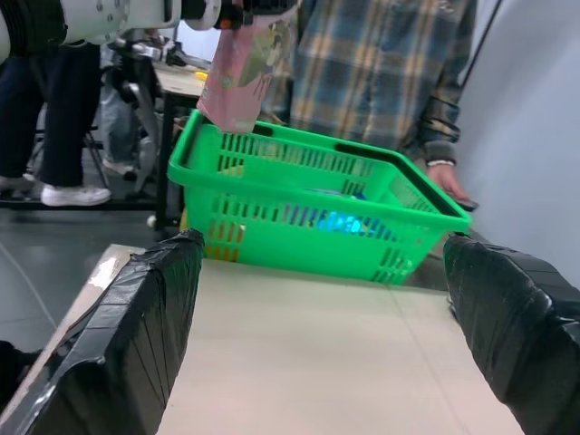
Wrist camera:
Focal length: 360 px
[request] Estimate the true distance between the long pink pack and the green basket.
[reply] 0.197 m
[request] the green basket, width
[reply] 0.380 m
